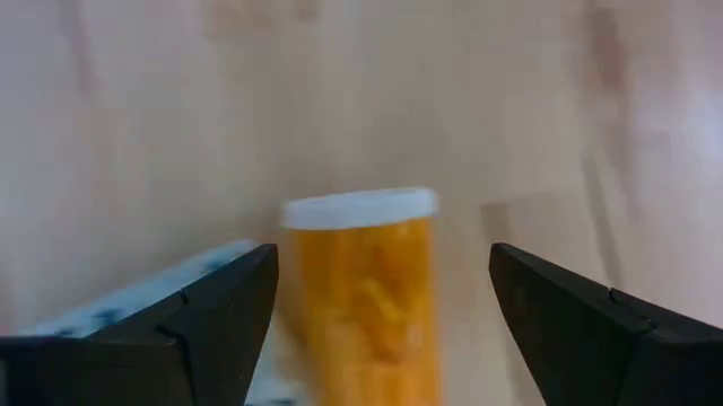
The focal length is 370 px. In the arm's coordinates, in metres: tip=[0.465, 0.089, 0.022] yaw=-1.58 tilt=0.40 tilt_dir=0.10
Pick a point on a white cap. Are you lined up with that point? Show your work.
White cap: at (385, 206)
Spot straight below the gripper: (393, 263)
Gap right in the picture ≈ -0.003 m
Gap up in the picture ≈ 0.017 m
Picture right, in the arm's axes = (cos(yaw), sin(yaw)) = (cos(-1.58), sin(-1.58)) = (-0.009, -1.000)
Picture up, in the arm's axes = (-sin(yaw), cos(yaw)) = (1.000, -0.009)
Move = gap right × picture right + gap up × picture up = -0.003 × (-0.009, -1.000) + 0.017 × (1.000, -0.009) = (0.017, 0.003) m
Goal = tip + move = (0.465, 0.089) + (0.017, 0.003) = (0.482, 0.092) m
Distance to move = √(0.017² + 0.003²) = 0.017 m
Lined up (within 0.02 m)? 0.017 < 0.02, so yes
